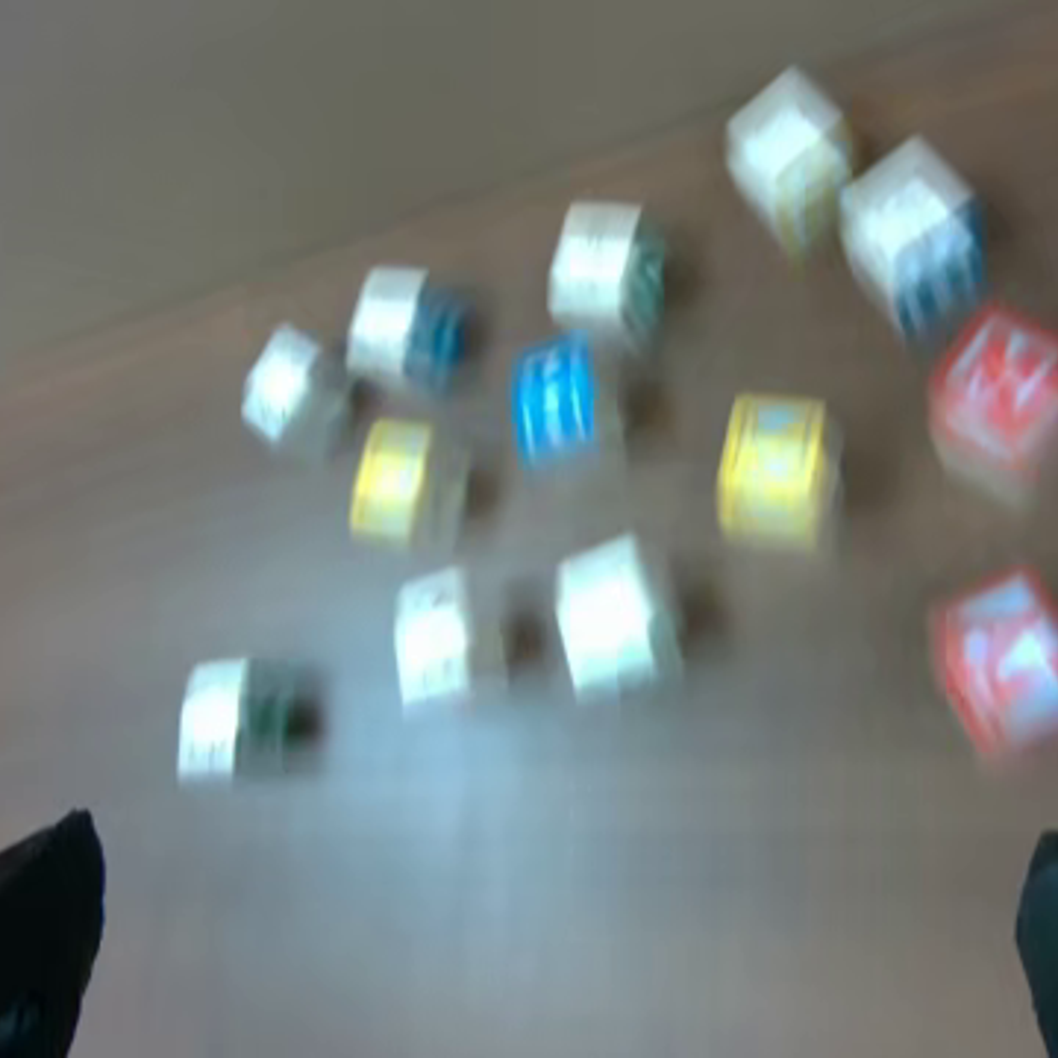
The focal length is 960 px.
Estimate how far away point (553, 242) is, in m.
0.393
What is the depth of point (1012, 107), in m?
0.318
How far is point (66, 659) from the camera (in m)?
0.470
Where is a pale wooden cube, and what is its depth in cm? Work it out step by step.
Position in the image: (789, 133)
Edges: (747, 202), (845, 123)
Apparent size = sqrt((845 - 747)^2 + (202 - 123)^2) = 126 px
Real size: about 4.0 cm
Depth = focal length * real size / apparent size = 960 * 4.0 / 126 = 30.5 cm
